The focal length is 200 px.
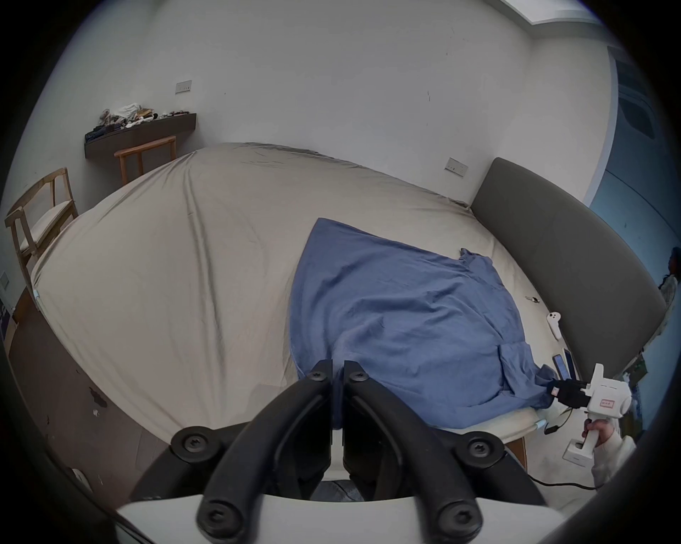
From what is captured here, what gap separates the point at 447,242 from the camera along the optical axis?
703 mm

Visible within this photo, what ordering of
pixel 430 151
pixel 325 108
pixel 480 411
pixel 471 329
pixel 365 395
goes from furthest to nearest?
1. pixel 430 151
2. pixel 325 108
3. pixel 471 329
4. pixel 480 411
5. pixel 365 395

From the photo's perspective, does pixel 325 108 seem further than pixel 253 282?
Yes

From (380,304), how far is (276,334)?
194 mm

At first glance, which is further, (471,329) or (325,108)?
(325,108)

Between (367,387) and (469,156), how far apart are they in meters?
1.665

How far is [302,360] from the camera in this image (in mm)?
254

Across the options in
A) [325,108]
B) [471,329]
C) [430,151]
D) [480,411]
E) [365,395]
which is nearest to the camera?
[365,395]

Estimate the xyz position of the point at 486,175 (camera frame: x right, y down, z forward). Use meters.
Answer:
(1.114, -0.749, 1.164)

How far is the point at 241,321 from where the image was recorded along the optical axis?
0.901 feet

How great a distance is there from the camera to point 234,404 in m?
0.188

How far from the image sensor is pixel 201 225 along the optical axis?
406 millimetres

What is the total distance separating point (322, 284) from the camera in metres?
0.376

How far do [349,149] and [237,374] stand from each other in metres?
1.393

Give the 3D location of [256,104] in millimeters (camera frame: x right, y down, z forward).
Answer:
(-575, -1148, 975)

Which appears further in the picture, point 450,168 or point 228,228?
point 450,168

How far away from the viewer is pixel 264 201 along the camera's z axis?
56.0 cm

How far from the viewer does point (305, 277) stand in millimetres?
379

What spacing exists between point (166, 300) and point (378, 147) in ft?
4.584

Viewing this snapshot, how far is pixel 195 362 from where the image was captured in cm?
20.6

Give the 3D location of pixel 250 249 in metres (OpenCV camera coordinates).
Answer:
(-0.188, -0.049, 0.393)

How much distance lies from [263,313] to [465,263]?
2.062 ft

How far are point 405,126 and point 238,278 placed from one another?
4.480 ft
